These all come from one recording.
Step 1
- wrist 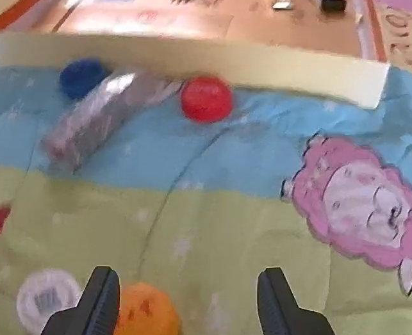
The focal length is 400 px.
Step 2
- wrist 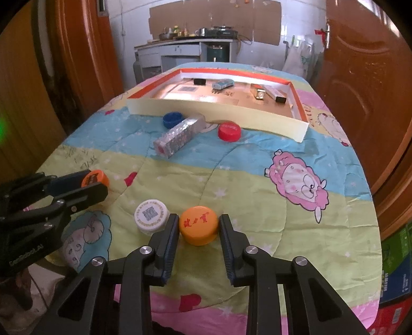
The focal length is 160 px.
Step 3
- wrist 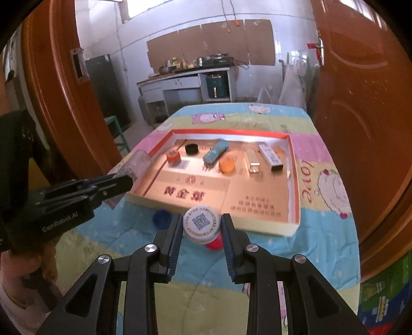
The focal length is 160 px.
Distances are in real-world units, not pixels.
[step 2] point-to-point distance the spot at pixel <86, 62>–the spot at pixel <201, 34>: 198 cm
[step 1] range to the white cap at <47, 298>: 14 cm
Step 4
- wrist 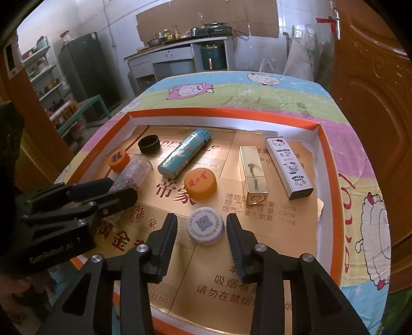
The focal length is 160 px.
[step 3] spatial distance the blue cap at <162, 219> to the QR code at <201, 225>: 13 cm
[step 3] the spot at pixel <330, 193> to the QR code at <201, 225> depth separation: 10 cm
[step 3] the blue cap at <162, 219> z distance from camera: 23 cm
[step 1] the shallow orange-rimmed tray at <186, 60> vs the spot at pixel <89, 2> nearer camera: The shallow orange-rimmed tray at <186, 60>
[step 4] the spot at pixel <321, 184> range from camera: 13 cm
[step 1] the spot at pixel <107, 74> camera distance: 25 cm
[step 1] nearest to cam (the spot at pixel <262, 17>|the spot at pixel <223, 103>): The spot at pixel <223, 103>
